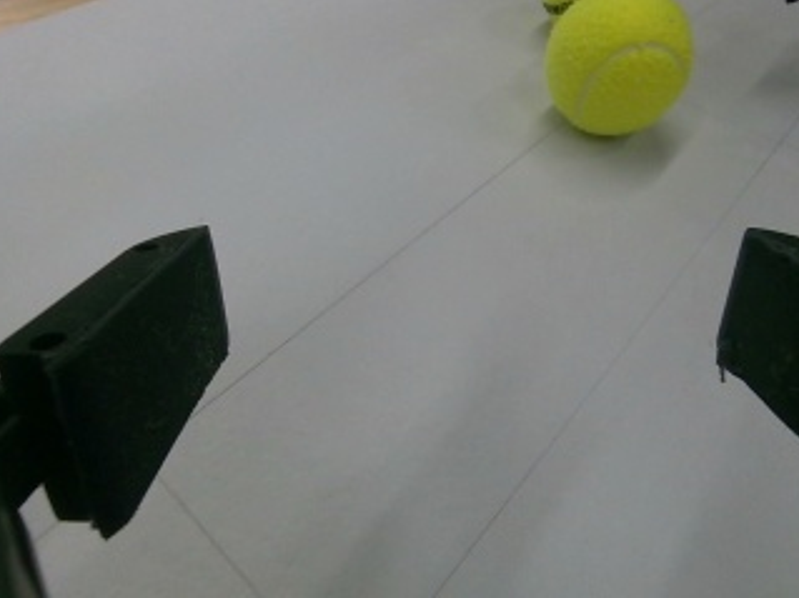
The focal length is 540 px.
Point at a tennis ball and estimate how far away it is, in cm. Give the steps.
Position in the image: (619, 41)
Opposite edges: (547, 66), (690, 66)
Size in pixels = 690 - 547 = 143 px
Actual size ~ 6.1 cm
Distance = focal length * actual size / size in pixels = 540 * 6.1 / 143 = 23.0 cm
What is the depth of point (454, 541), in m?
0.146
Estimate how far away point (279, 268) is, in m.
0.204
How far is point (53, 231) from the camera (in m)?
0.209
